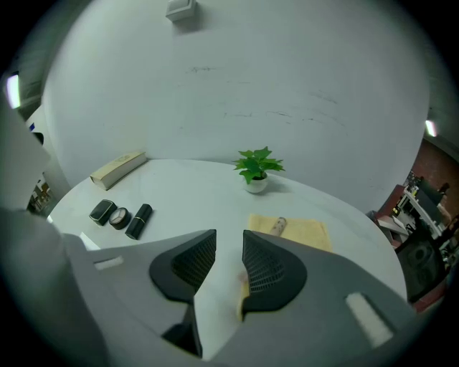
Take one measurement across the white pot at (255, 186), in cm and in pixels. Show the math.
True span ≈ 5.4 cm
Edges: (243, 185), (267, 184)
Apparent span = √((267 − 243)² + (185 − 184)²) = 24 px
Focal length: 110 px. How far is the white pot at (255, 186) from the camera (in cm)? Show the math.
Depth = focal length × true span / apparent span = 110 × 5.4 / 24 = 24.8 cm
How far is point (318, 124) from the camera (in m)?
0.298
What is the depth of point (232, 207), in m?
0.225
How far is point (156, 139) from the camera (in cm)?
38.3
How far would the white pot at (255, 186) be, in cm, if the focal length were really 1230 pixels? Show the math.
Depth = focal length × true span / apparent span = 1230 × 5.4 / 24 = 276.8 cm
